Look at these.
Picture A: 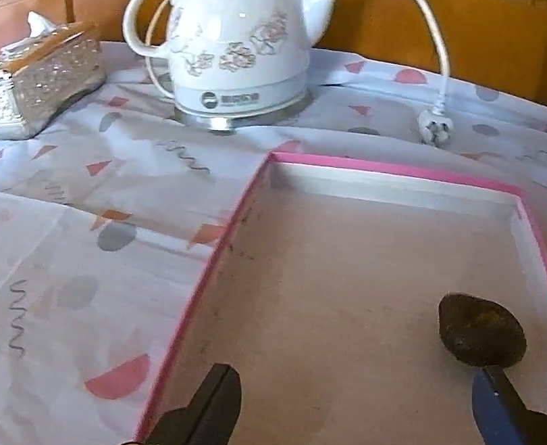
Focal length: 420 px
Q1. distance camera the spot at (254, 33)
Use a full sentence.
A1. In this image, the depth of the spot at (254, 33) is roughly 34.3 cm.

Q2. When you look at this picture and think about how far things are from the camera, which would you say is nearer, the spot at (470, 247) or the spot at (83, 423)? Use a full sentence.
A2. In the comparison between the spot at (470, 247) and the spot at (83, 423), the closer to the camera is the spot at (83, 423).

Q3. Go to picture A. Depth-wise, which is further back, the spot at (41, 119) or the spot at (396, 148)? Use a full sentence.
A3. Between the spot at (41, 119) and the spot at (396, 148), the more distant from the lens is the spot at (41, 119).

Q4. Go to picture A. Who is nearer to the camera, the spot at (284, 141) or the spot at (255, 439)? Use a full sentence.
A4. Of the spot at (284, 141) and the spot at (255, 439), the camera is closer to the spot at (255, 439).

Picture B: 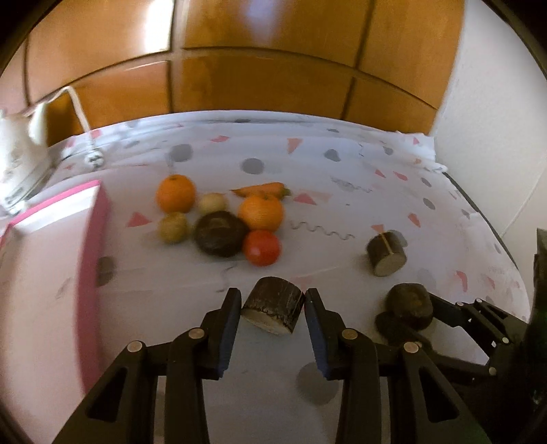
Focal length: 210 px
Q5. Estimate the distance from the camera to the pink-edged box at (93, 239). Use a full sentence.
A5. The camera sees the pink-edged box at (93, 239) at a depth of 13.4 cm.

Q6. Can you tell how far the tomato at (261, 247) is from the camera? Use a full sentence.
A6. As far as I can tell, the tomato at (261, 247) is 15.6 cm from the camera.

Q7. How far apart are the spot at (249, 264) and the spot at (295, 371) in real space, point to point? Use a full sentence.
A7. The vector from the spot at (249, 264) to the spot at (295, 371) has a length of 8.9 cm.

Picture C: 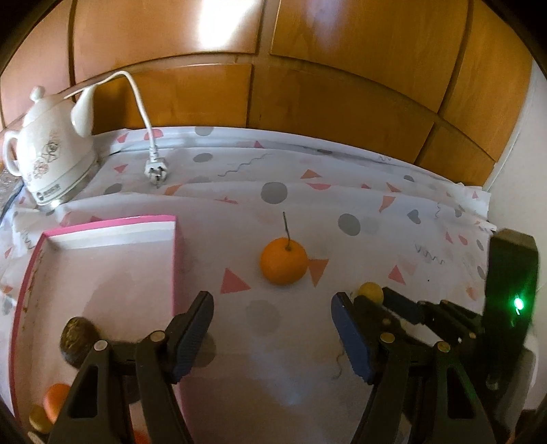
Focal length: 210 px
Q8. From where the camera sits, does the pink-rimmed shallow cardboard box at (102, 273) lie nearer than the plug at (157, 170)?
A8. yes

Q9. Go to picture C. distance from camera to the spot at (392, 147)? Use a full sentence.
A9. The spot at (392, 147) appears at a camera distance of 35.8 cm.

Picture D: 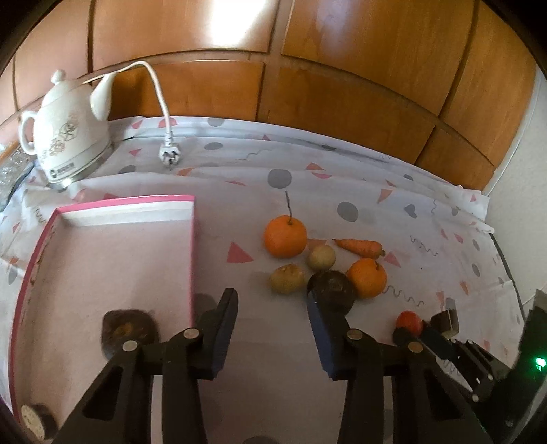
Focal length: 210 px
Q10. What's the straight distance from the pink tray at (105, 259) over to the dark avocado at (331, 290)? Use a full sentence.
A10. A string stretched from the pink tray at (105, 259) to the dark avocado at (331, 290) would measure 20.6 cm.

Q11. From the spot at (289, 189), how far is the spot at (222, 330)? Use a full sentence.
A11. A straight line from the spot at (289, 189) to the spot at (222, 330) would be 20.7 cm long.

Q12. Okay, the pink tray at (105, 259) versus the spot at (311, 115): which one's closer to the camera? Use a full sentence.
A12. Of the pink tray at (105, 259) and the spot at (311, 115), nearest the camera position is the pink tray at (105, 259).

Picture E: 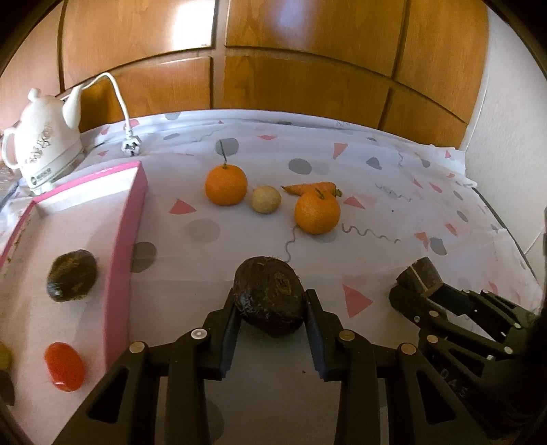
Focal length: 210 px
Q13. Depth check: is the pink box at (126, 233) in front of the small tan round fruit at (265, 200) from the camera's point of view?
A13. yes

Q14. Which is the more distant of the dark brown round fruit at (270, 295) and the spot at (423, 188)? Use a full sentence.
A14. Comparing how far the dark brown round fruit at (270, 295) and the spot at (423, 188) are from the camera, the farther is the spot at (423, 188).

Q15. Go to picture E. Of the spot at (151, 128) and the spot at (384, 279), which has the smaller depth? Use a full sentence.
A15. Between the spot at (384, 279) and the spot at (151, 128), the nearer to the camera turns out to be the spot at (384, 279).

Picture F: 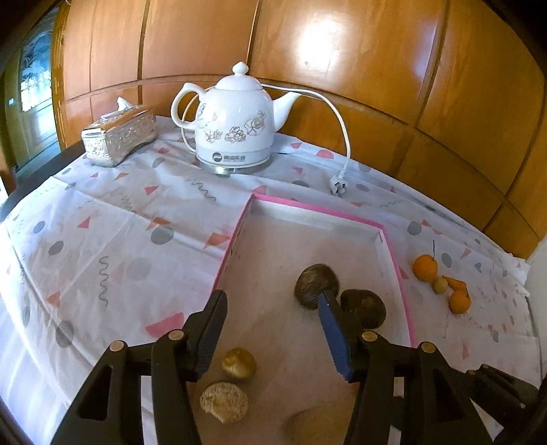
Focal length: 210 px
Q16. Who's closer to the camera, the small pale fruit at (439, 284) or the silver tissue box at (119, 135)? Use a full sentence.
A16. Looking at the small pale fruit at (439, 284) and the silver tissue box at (119, 135), what sits nearer the lens is the small pale fruit.

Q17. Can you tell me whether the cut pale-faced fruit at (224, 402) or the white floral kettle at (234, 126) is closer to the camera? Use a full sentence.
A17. For the cut pale-faced fruit at (224, 402) versus the white floral kettle at (234, 126), closer to the camera is the cut pale-faced fruit.

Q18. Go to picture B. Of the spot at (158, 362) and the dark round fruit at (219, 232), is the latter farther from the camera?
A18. yes

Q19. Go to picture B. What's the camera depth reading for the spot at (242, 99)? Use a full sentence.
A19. The range from the camera to the spot at (242, 99) is 34.8 cm.

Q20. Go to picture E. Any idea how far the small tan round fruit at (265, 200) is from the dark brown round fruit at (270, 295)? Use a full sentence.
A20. A string stretched from the small tan round fruit at (265, 200) to the dark brown round fruit at (270, 295) would measure 10.4 cm.

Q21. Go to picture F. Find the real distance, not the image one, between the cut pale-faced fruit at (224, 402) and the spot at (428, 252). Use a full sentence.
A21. Measured in 3D, the distance from the cut pale-faced fruit at (224, 402) to the spot at (428, 252) is 37.4 cm.

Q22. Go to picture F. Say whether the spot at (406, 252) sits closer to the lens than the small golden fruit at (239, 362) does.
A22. no

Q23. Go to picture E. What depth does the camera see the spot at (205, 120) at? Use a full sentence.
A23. The photo places the spot at (205, 120) at a depth of 33.1 cm.

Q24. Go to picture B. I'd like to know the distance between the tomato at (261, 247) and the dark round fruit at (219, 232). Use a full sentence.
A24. The tomato at (261, 247) and the dark round fruit at (219, 232) sit about 3.5 cm from each other.

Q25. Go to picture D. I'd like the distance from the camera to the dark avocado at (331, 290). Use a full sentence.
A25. The z-distance from the camera to the dark avocado at (331, 290) is 16.2 cm.

